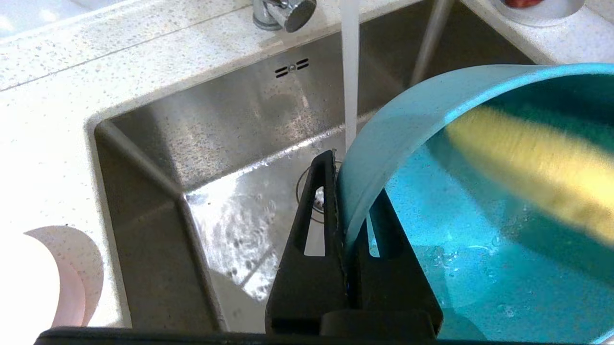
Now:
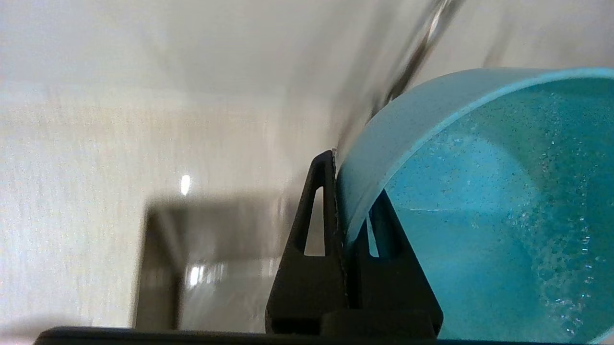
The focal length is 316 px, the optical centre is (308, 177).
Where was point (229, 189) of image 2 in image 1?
[146, 87]
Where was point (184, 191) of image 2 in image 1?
[104, 104]
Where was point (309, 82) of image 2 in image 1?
out of view
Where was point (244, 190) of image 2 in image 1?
[162, 83]
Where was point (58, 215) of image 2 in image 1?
out of view
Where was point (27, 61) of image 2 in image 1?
out of view
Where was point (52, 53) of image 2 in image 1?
out of view
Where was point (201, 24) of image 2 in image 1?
out of view
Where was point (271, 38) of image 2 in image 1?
out of view
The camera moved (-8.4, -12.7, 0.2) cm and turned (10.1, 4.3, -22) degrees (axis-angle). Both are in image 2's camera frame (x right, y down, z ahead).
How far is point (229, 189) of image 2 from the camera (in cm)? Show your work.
Same point in image 1: (146, 87)
Lens distortion: small
Corrected for the turn = (146, 87) rotated by (-10.1, -4.3, 22) degrees = (160, 84)
Shift in y = 84 - 189 = -105 px
Pixels from centre = 84 - 177 = -93 px
Depth = (focal length · move down - pixels from centre · move ahead) / shift = (316 · (-12.7) - (-93) · 0.2) / (-105) = (-4013.2 - (-18.6)) / (-105) = -3994.6 / (-105) = 38.0 cm
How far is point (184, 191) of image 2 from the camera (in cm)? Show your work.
Same point in image 1: (104, 104)
Lens distortion: small
Corrected for the turn = (104, 104) rotated by (-10.1, -4.3, 22) degrees = (112, 83)
Shift in y = 83 - 191 = -108 px
Pixels from centre = 83 - 177 = -94 px
Depth = (focal length · move down - pixels from centre · move ahead) / shift = (316 · (-12.7) - (-94) · 0.2) / (-108) = (-4013.2 - (-18.8)) / (-108) = -3994.4 / (-108) = 37.0 cm
